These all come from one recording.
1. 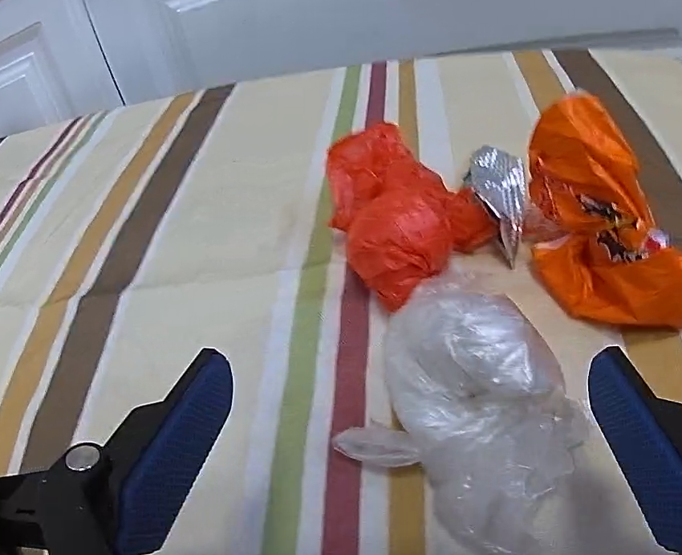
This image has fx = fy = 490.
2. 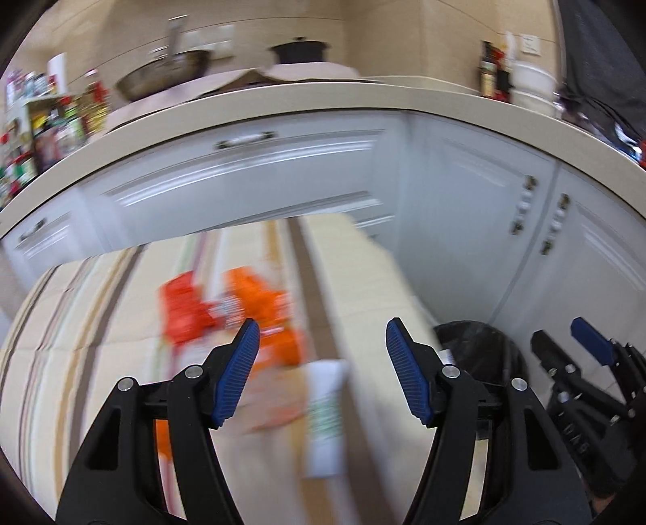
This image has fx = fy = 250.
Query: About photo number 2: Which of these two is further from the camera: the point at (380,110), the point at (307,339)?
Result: The point at (380,110)
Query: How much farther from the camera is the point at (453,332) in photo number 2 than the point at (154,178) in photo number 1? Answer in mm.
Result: 170mm
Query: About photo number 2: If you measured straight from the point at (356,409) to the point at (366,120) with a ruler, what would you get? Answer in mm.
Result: About 571mm
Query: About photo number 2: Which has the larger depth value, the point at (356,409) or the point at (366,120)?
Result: The point at (366,120)
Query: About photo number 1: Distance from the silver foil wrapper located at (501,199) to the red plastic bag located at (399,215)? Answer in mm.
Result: About 48mm
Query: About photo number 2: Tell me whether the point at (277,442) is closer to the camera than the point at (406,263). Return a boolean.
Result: True
